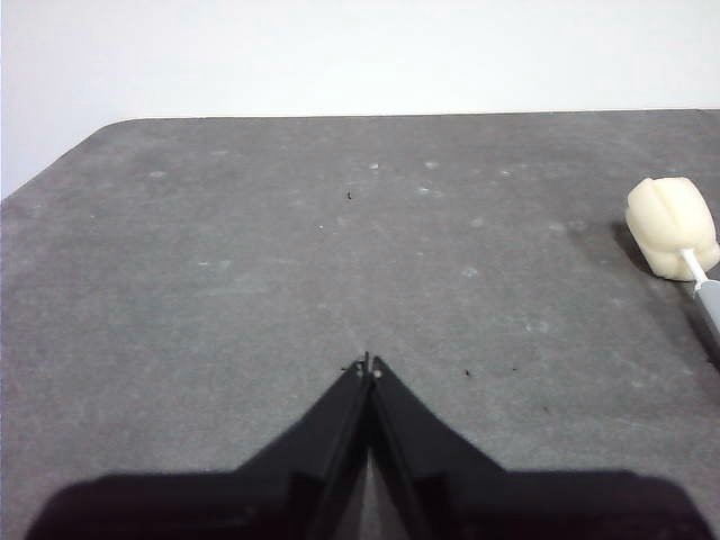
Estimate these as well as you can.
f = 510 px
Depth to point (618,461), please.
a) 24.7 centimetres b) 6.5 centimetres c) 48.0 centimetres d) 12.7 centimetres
a
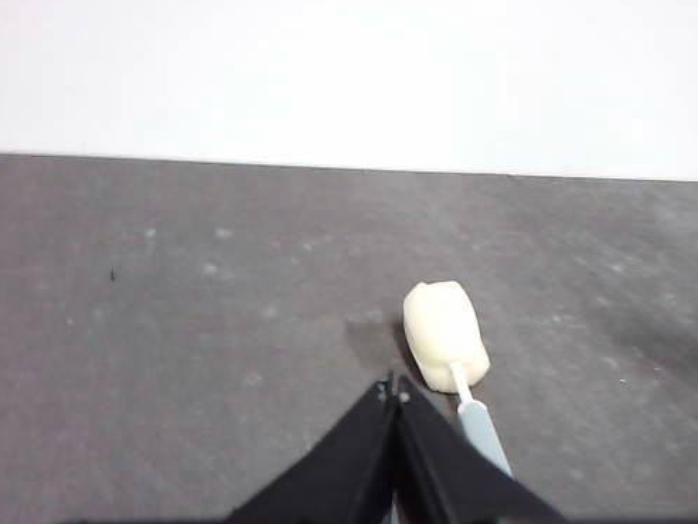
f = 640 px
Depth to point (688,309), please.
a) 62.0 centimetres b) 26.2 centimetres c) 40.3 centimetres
a
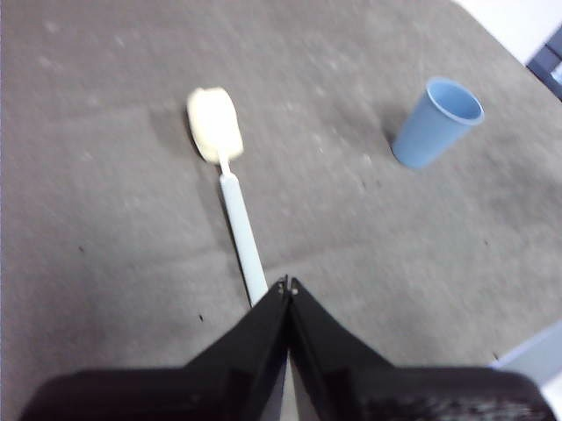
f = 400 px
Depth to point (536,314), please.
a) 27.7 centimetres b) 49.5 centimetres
b
